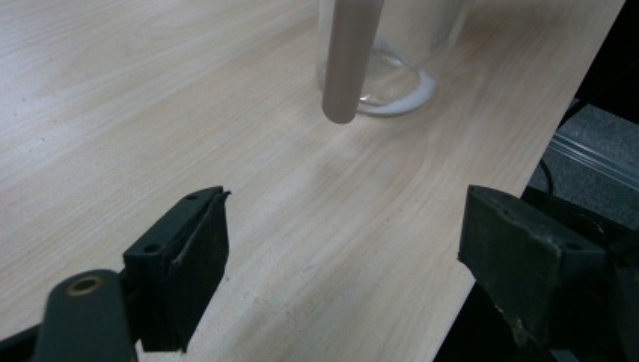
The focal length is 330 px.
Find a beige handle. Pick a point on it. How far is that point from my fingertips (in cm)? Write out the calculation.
Where the fingertips would meet: pixel (347, 202), depth ~ 11.4 cm
Beige handle: pixel (344, 70), depth ~ 13.6 cm
Ahead = object depth - fingertip depth = 13.6 - 11.4 = 2.2 cm
Right of the fingertips ~ 0.1 cm
Down from the fingertips ~ -5.4 cm
Straight-line distance = sqrt(ahead**2 + right**2 + down**2) = sqrt(2.2**2 + 0.1**2 + (-5.4)**2) = 5.8 cm
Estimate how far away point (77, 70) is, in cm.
19.7
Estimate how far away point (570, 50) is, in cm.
25.9
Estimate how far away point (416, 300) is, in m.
0.13
